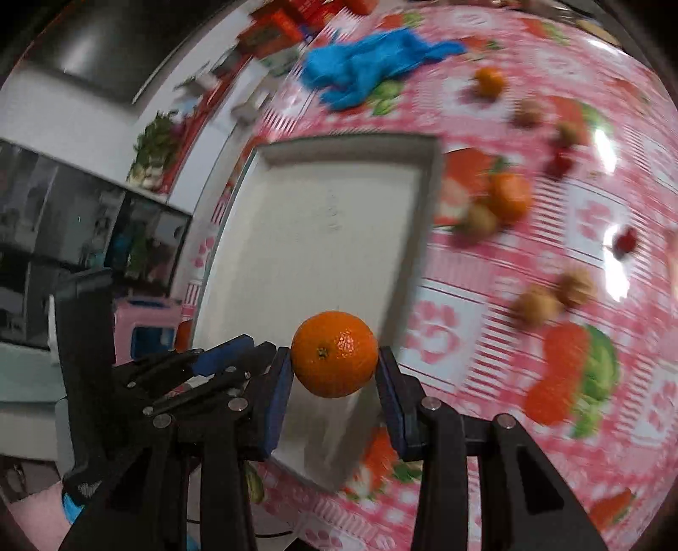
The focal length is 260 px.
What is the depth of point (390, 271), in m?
0.20
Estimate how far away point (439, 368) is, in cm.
17.4
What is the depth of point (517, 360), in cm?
14.6
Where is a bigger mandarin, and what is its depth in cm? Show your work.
Location: (335, 349)
Edge pixels: (291, 354), (377, 354)
Span in the image = 377 − 291 = 86 px
Actual span ≈ 3.9 cm
Distance from the camera = focal length × actual span / span in the image = 260 × 3.9 / 86 = 11.8 cm
